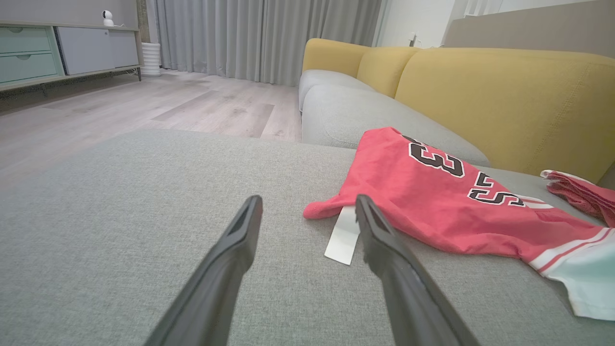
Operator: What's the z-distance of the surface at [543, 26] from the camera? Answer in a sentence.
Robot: The surface at [543, 26] lies at roughly 0.92 m from the camera.
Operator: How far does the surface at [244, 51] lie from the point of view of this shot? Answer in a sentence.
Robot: The camera sees the surface at [244, 51] at a depth of 3.33 m.
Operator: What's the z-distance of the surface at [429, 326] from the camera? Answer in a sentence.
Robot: From the lens, the surface at [429, 326] is about 0.06 m away.
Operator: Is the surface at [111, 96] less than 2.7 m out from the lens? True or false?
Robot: True
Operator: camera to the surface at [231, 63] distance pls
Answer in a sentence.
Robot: The distance between the lens and the surface at [231, 63] is 3.39 m.
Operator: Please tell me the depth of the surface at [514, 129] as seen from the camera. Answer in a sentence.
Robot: By my estimate, the surface at [514, 129] is 0.70 m from the camera.
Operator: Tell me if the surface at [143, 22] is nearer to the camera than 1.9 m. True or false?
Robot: False
